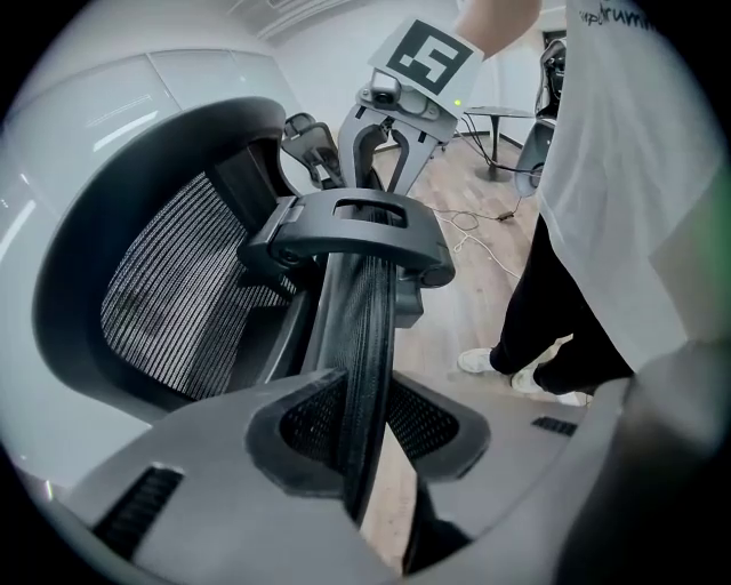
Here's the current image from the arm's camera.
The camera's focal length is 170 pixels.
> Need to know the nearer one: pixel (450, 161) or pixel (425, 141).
pixel (425, 141)
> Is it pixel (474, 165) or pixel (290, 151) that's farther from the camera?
pixel (474, 165)
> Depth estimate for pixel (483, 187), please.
1.30 metres
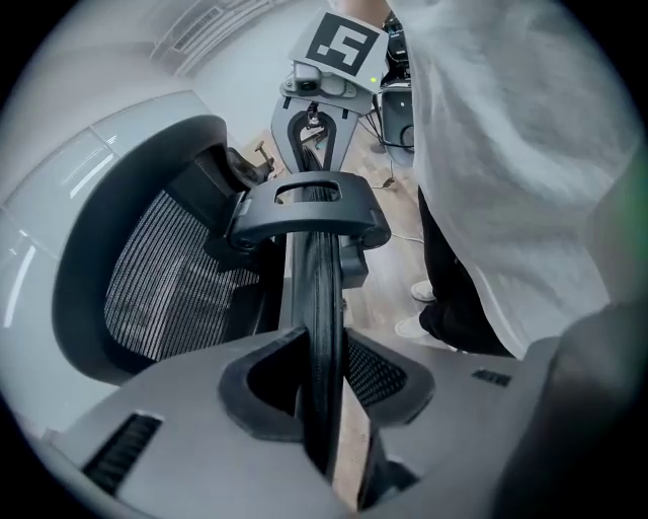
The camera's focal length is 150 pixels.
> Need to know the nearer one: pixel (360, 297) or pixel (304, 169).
pixel (304, 169)
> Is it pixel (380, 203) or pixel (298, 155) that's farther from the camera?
pixel (380, 203)
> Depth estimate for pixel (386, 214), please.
1.08 metres
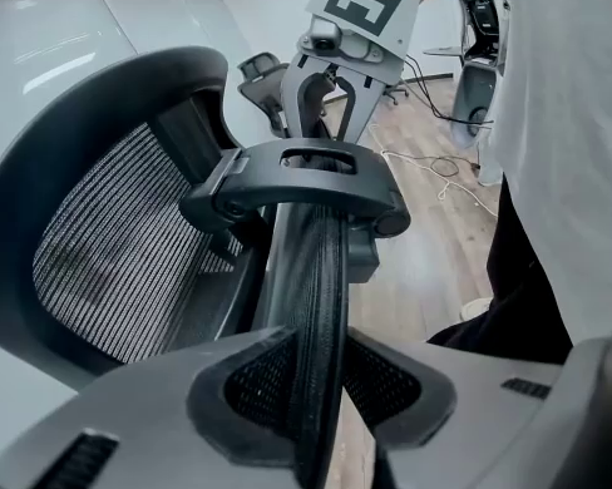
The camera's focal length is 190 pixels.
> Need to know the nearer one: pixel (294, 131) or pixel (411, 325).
pixel (294, 131)
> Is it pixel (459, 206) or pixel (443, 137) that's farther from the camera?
pixel (443, 137)
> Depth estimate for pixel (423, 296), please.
0.75 metres
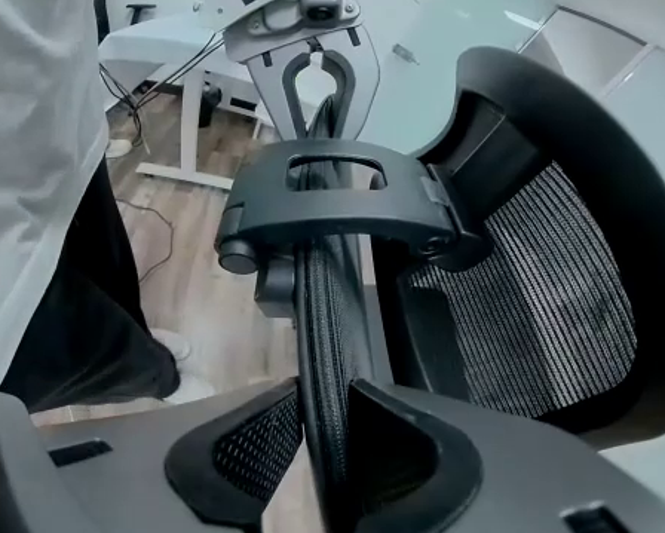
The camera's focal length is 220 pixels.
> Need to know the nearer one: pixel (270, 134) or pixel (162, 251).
pixel (162, 251)
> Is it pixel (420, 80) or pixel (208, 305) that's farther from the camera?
pixel (420, 80)
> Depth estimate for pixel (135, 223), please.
0.78 metres
